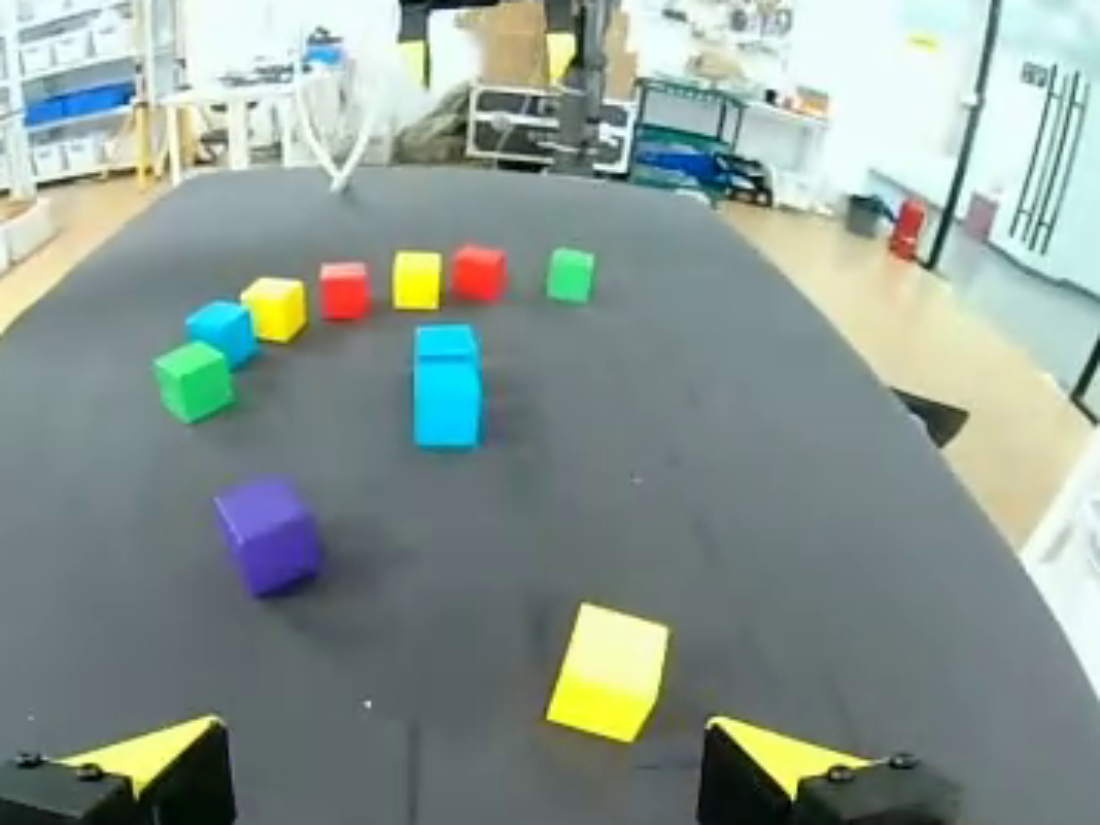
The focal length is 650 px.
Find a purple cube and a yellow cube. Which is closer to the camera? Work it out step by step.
Purple cube: at (267, 520), depth ≈ 22.5 cm
Yellow cube: at (616, 653), depth ≈ 19.5 cm
Comparison: 19.5 < 22.5
Closer to the camera: yellow cube
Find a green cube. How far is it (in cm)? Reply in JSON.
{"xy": [193, 375], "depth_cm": 30.2}
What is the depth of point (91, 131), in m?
3.24
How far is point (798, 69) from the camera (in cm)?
359.4
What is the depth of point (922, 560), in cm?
28.3
